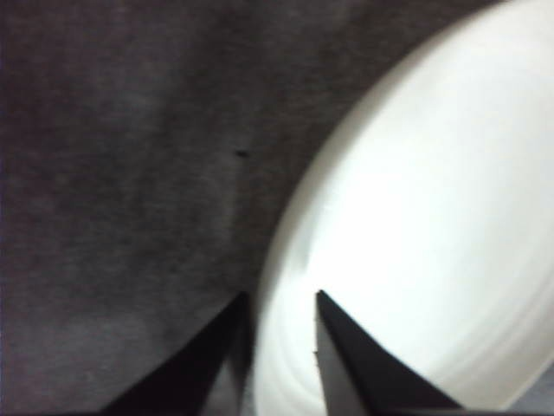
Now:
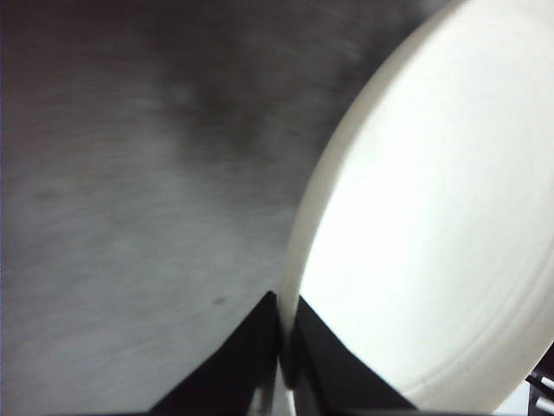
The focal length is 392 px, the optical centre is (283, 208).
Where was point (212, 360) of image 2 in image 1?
on the gripper
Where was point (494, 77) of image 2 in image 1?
out of view
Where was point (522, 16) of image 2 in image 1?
out of view
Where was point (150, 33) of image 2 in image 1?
out of view
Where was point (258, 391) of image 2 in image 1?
on the gripper
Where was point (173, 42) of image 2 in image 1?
out of view
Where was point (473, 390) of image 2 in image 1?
out of view
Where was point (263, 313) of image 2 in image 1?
on the gripper
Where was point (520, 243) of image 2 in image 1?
out of view
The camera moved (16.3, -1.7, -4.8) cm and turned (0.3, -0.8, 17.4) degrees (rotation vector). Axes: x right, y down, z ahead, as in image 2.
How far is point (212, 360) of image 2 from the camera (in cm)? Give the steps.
Same point in image 1: it moves with the camera, so can't triangulate
Depth by eye ≈ 8.4 cm
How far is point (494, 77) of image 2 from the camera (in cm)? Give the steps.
Same point in image 1: out of view, so can't triangulate
Depth by eye ≈ 13.2 cm
